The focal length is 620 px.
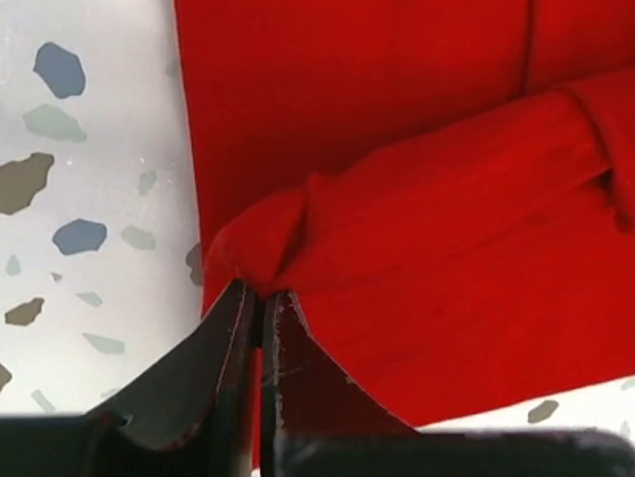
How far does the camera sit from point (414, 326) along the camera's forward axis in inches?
8.71

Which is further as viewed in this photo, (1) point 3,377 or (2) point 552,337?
(2) point 552,337

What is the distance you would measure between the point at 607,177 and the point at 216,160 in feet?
0.388

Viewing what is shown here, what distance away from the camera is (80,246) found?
190 millimetres

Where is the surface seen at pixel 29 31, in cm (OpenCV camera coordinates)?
(-7.6, -5.5, 15.7)

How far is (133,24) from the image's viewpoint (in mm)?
164

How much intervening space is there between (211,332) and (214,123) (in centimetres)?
8.5

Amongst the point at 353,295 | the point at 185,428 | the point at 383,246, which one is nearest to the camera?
the point at 185,428

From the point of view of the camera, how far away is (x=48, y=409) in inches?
8.46

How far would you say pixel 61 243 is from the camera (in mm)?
188

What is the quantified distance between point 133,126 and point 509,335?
156 millimetres

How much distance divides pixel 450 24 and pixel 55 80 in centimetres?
11.5

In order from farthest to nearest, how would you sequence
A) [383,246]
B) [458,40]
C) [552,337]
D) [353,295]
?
1. [552,337]
2. [353,295]
3. [458,40]
4. [383,246]

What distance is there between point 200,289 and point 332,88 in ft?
0.265

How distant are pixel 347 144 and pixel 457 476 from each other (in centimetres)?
16.2

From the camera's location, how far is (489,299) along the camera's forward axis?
0.226 m

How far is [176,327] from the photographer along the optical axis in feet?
0.704

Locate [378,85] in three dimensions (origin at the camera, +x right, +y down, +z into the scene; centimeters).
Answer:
(1.8, -4.6, 18.5)

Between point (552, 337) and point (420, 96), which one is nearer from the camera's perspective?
point (420, 96)

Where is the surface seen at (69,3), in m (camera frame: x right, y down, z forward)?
(-0.065, -0.062, 0.157)

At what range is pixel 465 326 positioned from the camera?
22.9 cm

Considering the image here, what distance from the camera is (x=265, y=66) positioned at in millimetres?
172

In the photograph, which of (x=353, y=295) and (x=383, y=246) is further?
(x=353, y=295)
